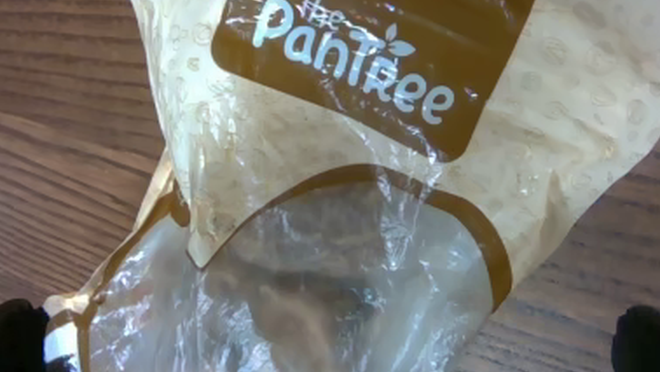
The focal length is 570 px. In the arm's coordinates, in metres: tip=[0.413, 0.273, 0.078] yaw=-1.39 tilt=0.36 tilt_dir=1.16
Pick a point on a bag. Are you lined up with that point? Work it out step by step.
Bag: at (385, 112)
Spot straight below the gripper: (411, 209)
Error right in the picture ≈ -0.006 m
Error up in the picture ≈ 0.027 m
Picture right, in the arm's axes = (cos(yaw), sin(yaw)) = (cos(-1.39), sin(-1.39)) = (0.180, -0.984)
Picture up, in the arm's axes = (-sin(yaw), cos(yaw)) = (0.984, 0.180)
Move = error right × picture right + error up × picture up = -0.006 × (0.180, -0.984) + 0.027 × (0.984, 0.180) = (0.025, 0.011) m
Goal = tip + move = (0.413, 0.273) + (0.025, 0.011) = (0.438, 0.284) m
Distance to move = √(0.025² + 0.011²) = 0.027 m
Lined up (within 0.02 m)? 0.027 ≥ 0.02, so no
